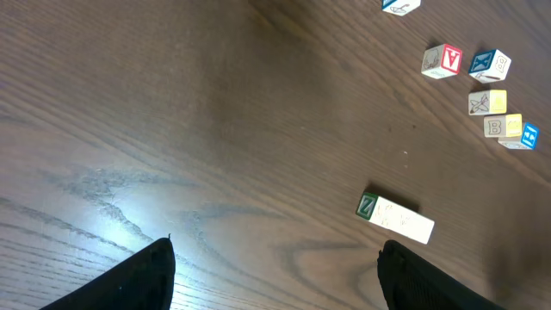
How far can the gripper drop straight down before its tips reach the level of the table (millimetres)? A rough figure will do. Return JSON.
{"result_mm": 199}

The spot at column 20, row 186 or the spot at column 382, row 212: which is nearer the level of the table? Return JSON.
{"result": "spot at column 20, row 186"}

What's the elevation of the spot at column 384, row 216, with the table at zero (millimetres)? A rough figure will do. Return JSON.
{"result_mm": 30}

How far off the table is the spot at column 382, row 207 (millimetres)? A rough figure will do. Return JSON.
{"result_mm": 30}

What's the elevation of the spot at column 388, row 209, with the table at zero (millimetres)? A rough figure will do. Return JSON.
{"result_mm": 30}

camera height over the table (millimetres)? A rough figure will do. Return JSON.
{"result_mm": 288}

